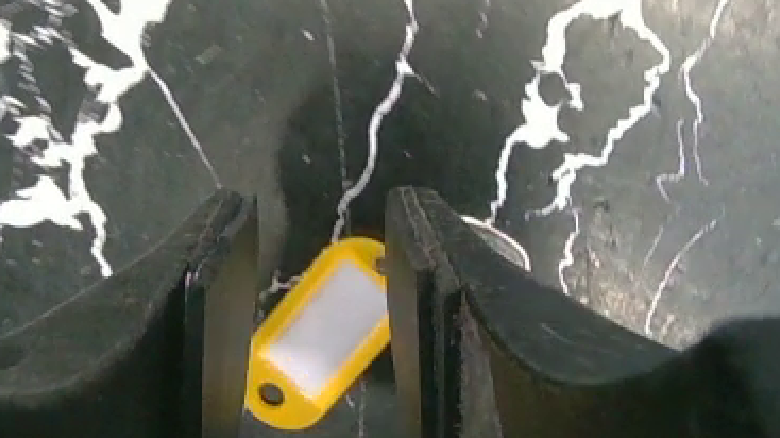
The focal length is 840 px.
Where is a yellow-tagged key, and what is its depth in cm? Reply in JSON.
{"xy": [317, 343], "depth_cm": 17.6}
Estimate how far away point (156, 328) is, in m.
0.09
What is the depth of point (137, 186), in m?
0.18
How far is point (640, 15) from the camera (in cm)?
16.0
